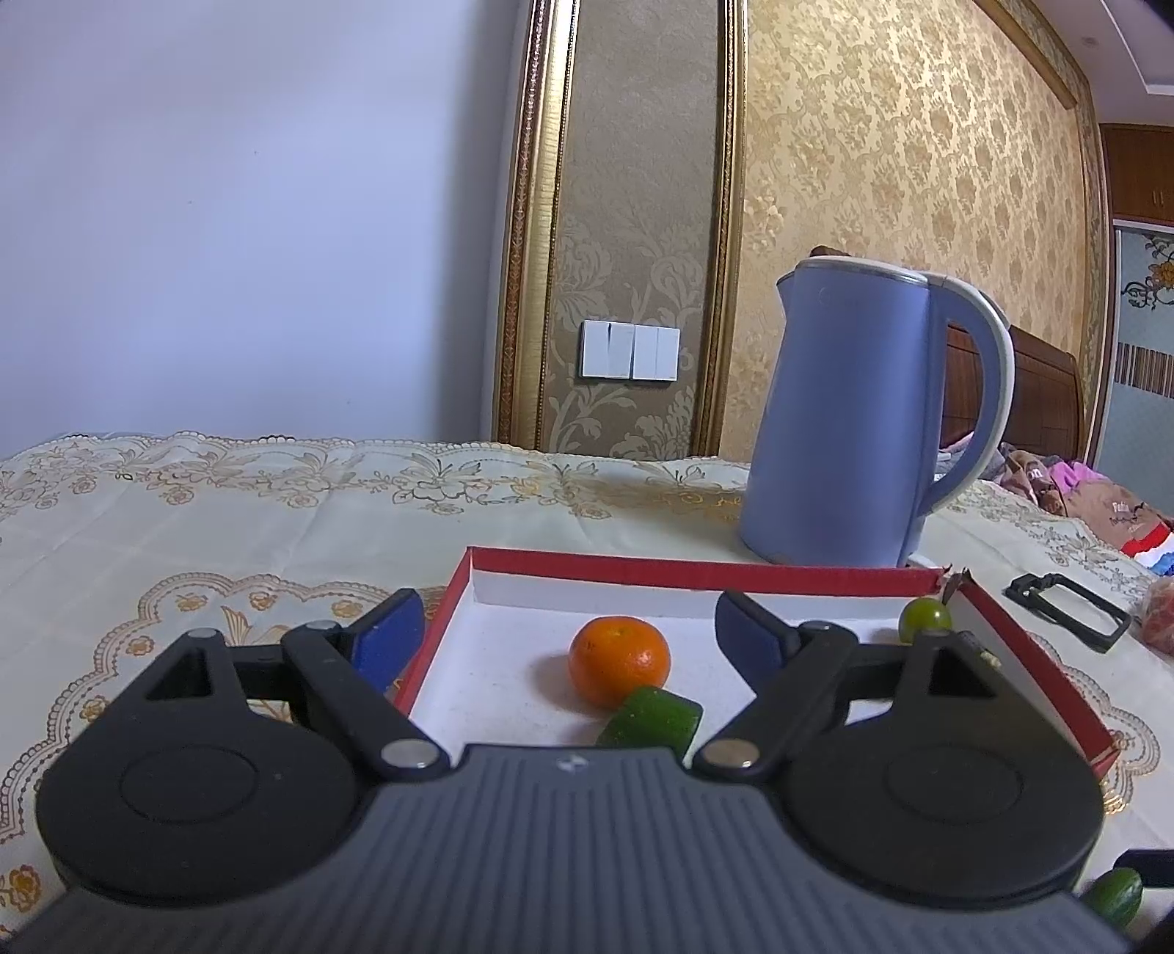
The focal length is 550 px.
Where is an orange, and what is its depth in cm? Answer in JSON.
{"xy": [617, 654], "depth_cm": 21.9}
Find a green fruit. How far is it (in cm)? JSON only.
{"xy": [923, 614], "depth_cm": 25.7}
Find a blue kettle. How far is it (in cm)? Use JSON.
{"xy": [841, 488], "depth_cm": 34.9}
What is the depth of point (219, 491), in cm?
40.4
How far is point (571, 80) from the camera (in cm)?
71.0
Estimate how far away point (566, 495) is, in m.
0.49
